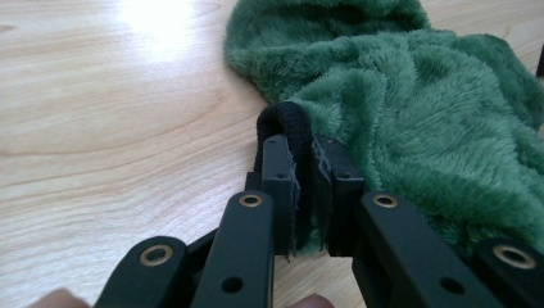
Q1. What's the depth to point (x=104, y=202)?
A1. ~9.7 cm

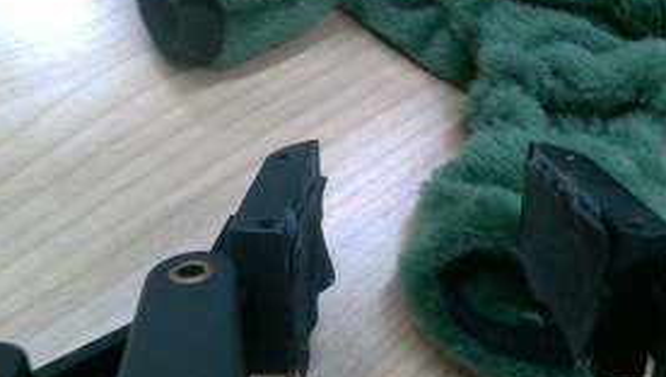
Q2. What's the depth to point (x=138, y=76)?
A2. ~14.4 cm

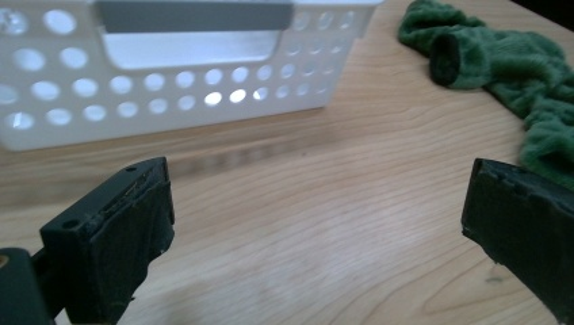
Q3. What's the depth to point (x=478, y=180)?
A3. ~8.2 cm

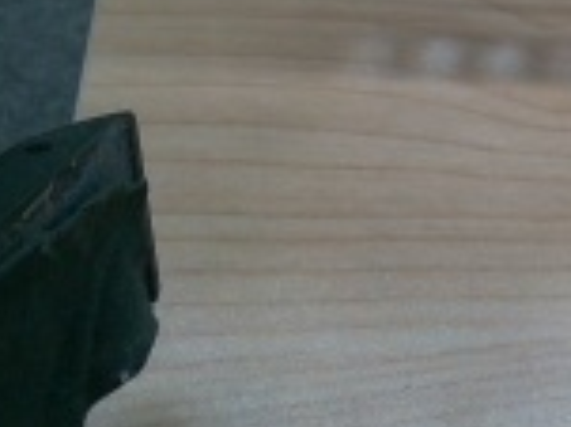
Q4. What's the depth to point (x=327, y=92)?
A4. ~15.6 cm

